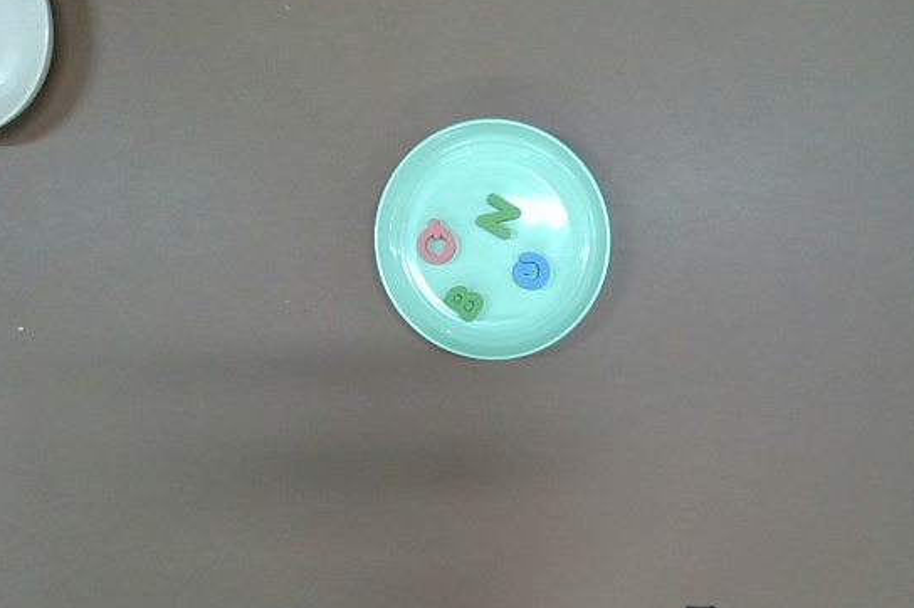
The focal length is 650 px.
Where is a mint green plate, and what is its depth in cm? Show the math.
Location: (493, 229)
Opposite edges: (492, 120), (492, 358)
Size in the image = 358 − 120 = 238 px
Actual size ≈ 19.8 cm
Distance = focal length × actual size / size in the image = 650 × 19.8 / 238 = 54.1 cm
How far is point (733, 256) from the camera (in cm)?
56.6
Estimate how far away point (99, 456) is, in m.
0.616
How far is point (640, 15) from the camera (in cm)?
53.2
